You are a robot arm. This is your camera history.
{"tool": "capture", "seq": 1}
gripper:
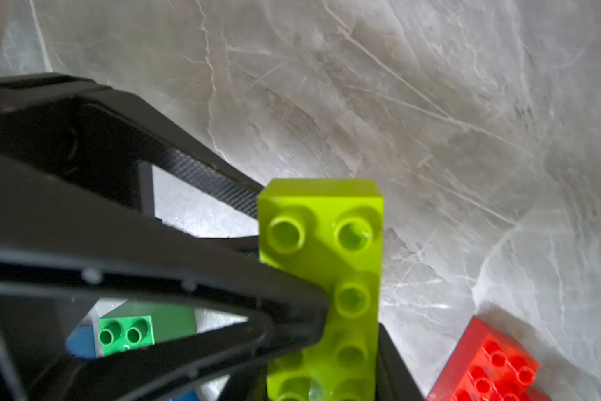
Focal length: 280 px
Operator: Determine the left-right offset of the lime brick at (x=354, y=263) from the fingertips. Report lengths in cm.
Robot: right by 0.8 centimetres
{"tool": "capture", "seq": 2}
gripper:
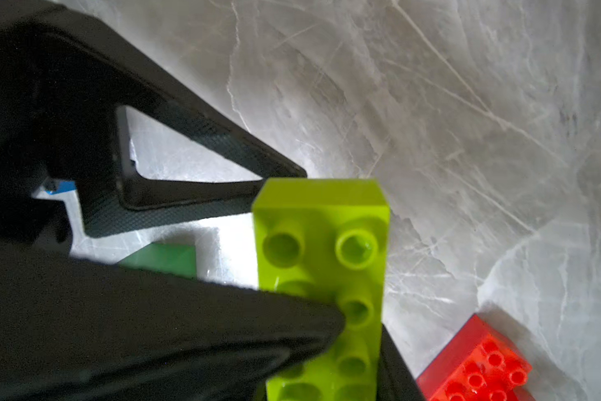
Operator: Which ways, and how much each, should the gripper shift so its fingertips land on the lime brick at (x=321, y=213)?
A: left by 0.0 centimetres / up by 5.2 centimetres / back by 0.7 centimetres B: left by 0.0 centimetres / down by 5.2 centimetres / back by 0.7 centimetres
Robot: A
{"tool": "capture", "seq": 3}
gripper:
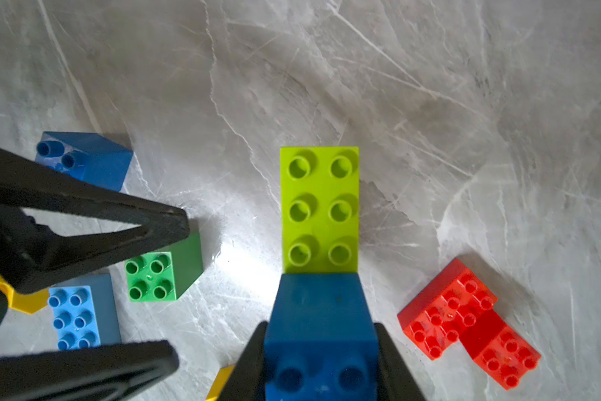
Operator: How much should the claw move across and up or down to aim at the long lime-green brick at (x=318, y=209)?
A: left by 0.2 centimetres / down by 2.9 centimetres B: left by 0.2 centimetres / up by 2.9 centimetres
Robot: B
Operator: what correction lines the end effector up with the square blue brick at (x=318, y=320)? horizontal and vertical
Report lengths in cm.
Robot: left by 0.1 centimetres / up by 1.4 centimetres
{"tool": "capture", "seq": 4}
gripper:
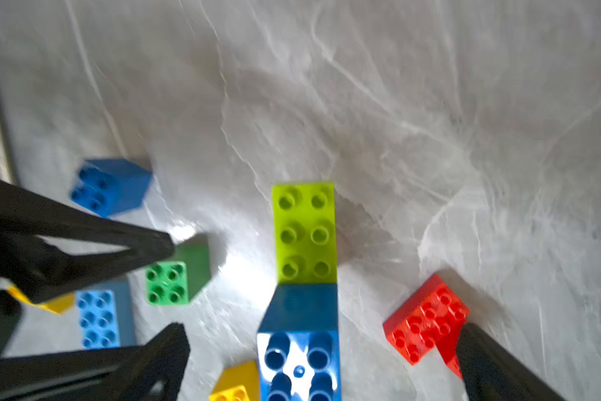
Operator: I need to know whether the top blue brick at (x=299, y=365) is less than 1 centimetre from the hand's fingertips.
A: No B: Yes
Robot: A
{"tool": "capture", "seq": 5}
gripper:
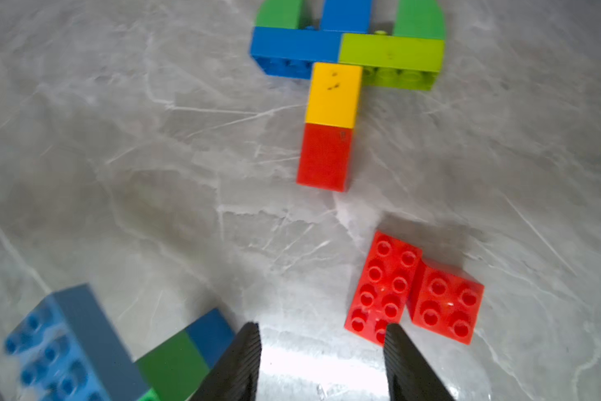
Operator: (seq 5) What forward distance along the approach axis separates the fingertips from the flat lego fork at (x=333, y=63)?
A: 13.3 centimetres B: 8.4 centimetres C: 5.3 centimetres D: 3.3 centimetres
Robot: A
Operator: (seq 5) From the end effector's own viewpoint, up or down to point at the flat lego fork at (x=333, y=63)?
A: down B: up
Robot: B
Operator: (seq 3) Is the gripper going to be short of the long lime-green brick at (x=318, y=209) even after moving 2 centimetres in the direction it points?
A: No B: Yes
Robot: B
